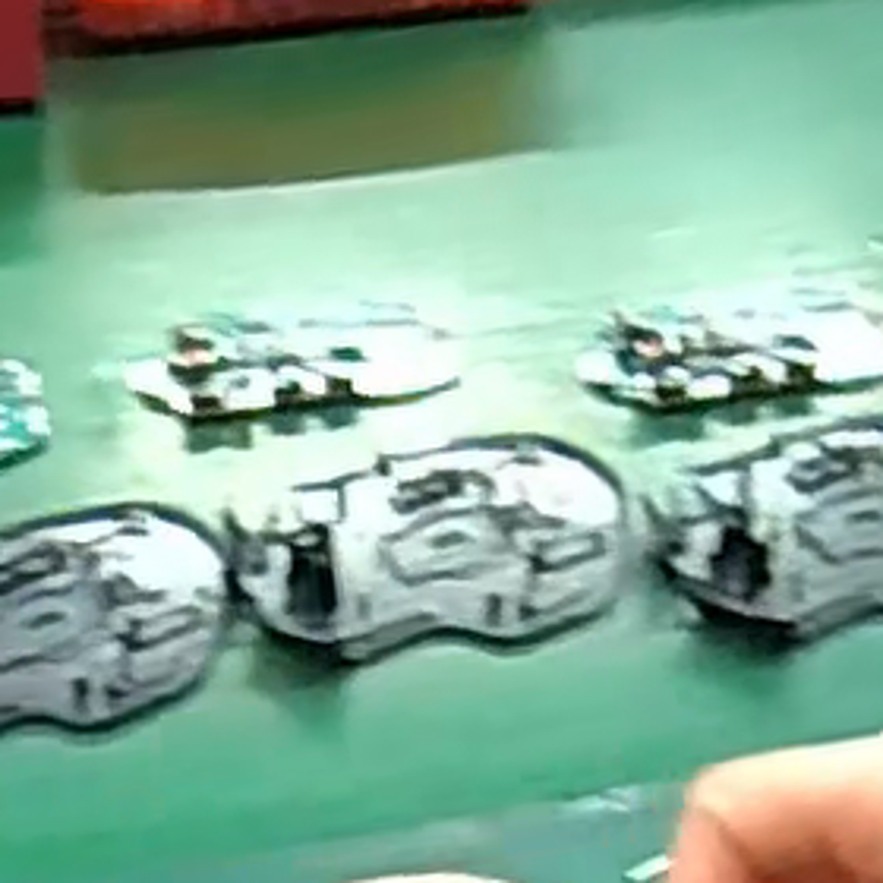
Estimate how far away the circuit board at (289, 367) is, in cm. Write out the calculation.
Endpoints: (119, 377), (457, 352)
Physical size ≈ 10.7 cm
Size in the image = √((457 − 119)² + (377 − 352)²) = 339 px
Focal length ≈ 1870 px
Depth = focal length × physical size / size in the image = 1870 × 10.7 / 339 = 59.0 cm
